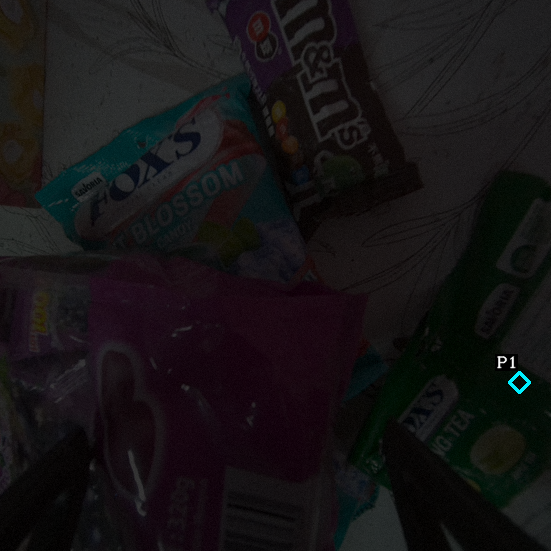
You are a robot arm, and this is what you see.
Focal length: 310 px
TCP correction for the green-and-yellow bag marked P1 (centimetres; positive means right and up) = (10, 0)
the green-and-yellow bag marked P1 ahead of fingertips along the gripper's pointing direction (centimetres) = 2
